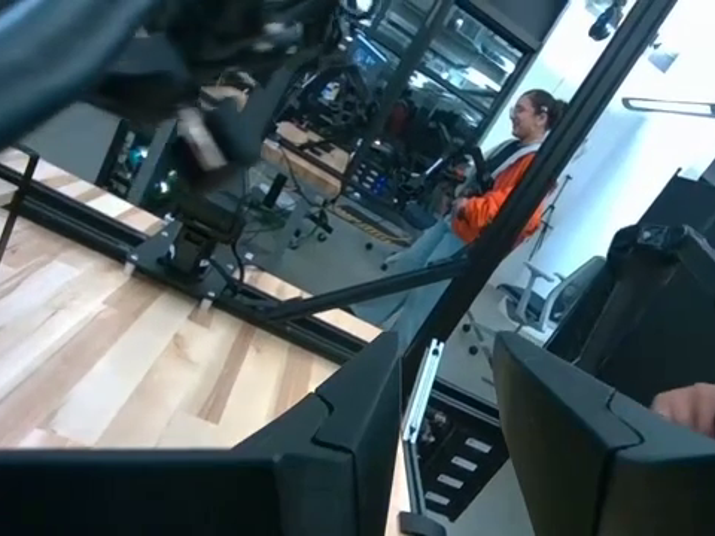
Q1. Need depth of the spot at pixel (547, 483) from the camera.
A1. I'd say 74mm.

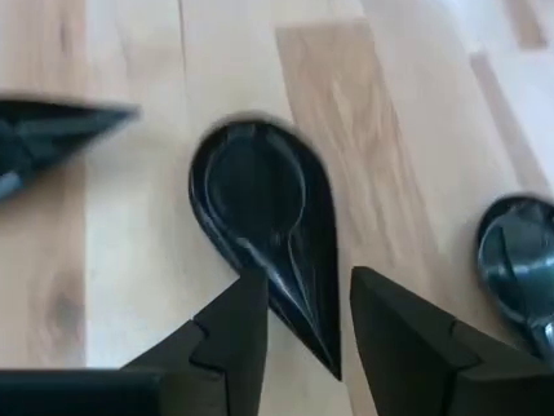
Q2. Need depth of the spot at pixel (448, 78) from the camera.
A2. I'd say 196mm.

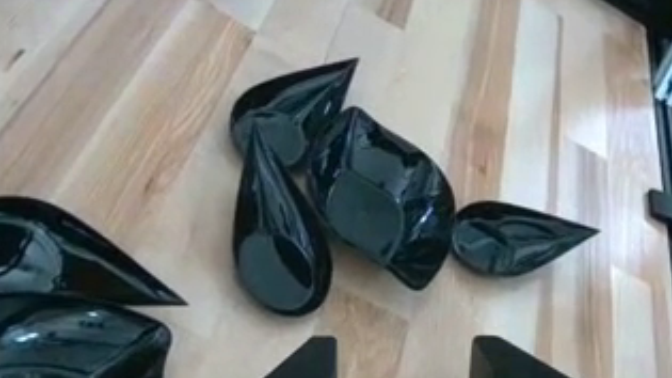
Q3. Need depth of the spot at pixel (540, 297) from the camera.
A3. I'd say 393mm.

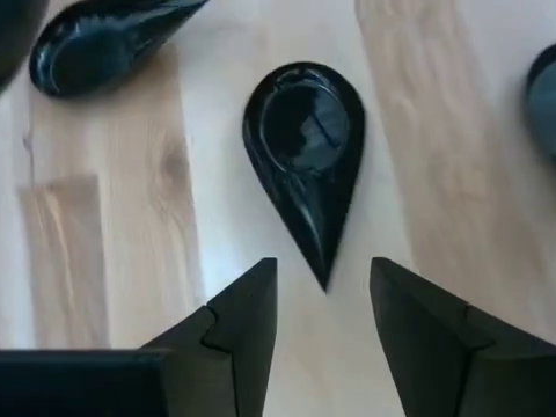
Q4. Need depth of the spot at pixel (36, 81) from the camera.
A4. I'd say 181mm.

